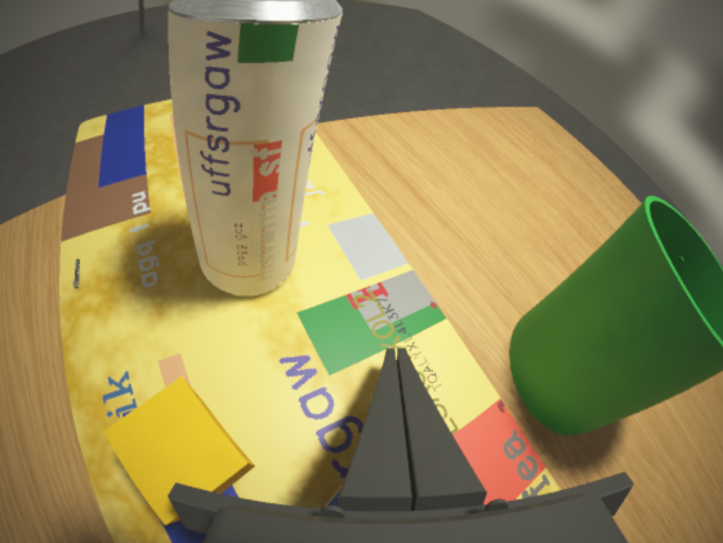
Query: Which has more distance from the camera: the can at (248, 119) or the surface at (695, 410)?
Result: the surface at (695, 410)
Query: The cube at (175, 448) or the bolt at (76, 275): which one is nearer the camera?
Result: the cube
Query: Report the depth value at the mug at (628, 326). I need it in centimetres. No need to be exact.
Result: 10 cm
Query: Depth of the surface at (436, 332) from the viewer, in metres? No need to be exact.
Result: 0.18 m
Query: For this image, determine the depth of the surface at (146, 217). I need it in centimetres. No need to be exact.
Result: 18 cm
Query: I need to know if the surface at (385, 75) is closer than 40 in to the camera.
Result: nope
